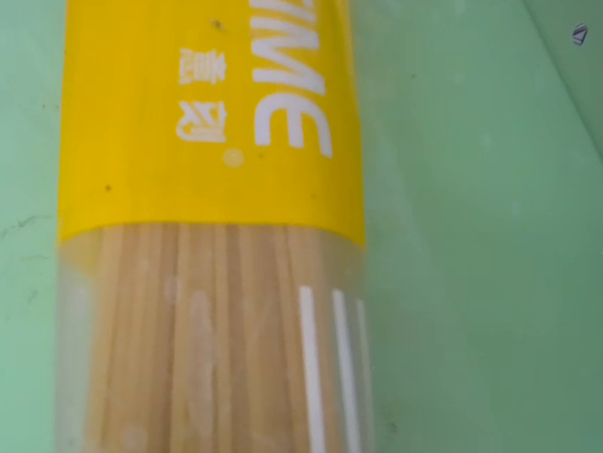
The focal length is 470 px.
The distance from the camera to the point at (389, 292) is 13.5 cm.
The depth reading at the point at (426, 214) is 14.8 cm.
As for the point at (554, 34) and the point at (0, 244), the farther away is the point at (554, 34).
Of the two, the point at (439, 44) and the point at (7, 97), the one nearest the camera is the point at (7, 97).
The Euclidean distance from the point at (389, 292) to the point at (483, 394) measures 3.3 cm.
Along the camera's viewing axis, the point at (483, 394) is 12.9 cm out.
